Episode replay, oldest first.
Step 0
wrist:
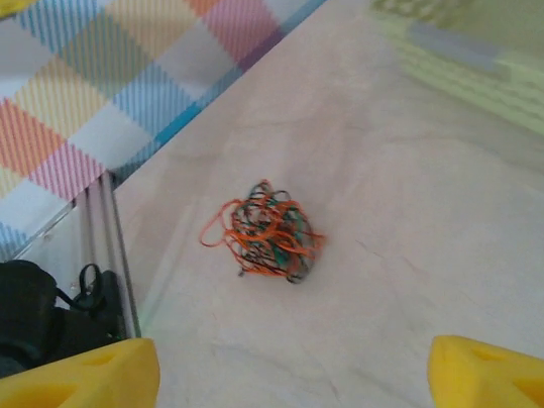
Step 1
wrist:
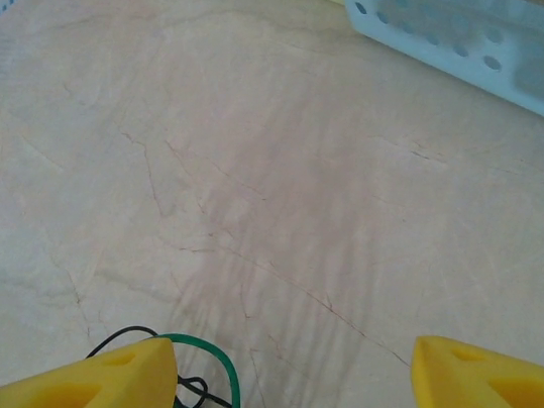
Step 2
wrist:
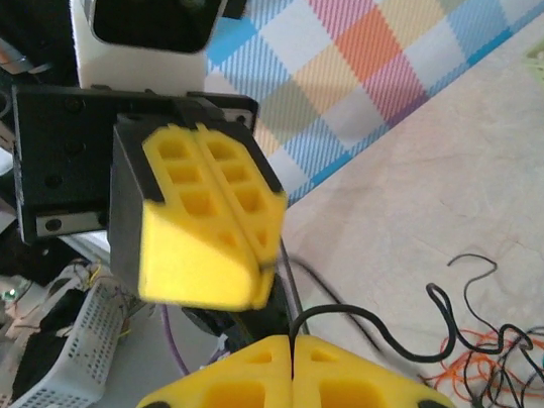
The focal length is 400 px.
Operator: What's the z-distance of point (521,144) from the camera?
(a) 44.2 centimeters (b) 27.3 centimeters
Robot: a
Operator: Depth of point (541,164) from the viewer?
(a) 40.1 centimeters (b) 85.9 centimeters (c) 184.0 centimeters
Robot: a
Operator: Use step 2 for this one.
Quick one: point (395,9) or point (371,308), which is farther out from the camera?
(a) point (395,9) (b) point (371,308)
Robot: a
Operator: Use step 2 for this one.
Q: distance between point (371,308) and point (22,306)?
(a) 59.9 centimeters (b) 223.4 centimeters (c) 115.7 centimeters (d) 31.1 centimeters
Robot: c
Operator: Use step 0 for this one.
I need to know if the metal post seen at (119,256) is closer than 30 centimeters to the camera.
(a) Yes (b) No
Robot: b
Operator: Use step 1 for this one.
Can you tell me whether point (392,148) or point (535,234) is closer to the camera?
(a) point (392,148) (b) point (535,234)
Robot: b
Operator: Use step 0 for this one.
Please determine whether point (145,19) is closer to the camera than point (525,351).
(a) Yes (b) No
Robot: b
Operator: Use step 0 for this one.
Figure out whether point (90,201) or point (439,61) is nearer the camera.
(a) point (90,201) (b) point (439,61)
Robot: b
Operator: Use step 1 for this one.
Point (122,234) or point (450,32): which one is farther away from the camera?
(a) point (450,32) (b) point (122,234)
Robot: b
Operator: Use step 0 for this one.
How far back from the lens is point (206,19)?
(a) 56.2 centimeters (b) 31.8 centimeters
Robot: a
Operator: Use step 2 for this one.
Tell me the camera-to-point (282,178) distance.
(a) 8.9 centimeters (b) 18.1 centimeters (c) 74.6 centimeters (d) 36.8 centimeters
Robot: c
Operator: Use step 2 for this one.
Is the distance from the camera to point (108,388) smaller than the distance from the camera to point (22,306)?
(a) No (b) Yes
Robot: b
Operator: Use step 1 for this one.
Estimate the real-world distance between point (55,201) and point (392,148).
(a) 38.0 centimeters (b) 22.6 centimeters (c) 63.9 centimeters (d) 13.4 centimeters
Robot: b
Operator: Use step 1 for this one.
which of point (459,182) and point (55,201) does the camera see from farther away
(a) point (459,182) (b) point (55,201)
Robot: b
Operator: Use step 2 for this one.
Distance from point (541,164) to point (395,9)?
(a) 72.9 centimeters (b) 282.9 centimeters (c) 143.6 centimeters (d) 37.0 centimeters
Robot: d
